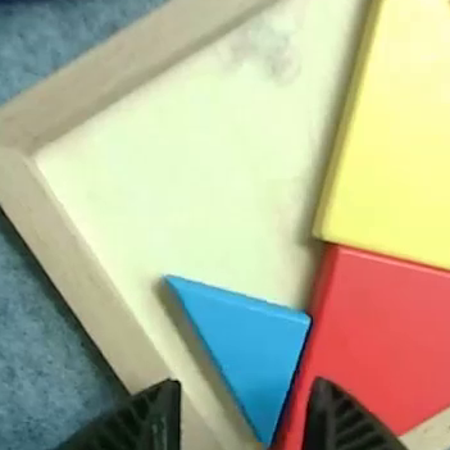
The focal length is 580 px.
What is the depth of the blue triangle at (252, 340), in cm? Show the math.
True size ≈ 2.4 cm
Opposite edges: (212, 365), (301, 311)
Apparent size = √((301 − 212)² + (365 − 311)²) = 104 px
Distance = focal length × true size / apparent size = 580 × 2.4 / 104 = 13.4 cm
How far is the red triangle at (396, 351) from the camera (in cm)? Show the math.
True size ≈ 4.7 cm
Opposite edges: (333, 245), (434, 415)
Apparent size = √((434 − 333)² + (415 − 245)²) = 198 px
Distance = focal length × true size / apparent size = 580 × 4.7 / 198 = 13.8 cm
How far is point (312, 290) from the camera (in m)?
0.136
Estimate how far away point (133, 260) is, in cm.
13.1
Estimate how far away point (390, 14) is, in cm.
12.2
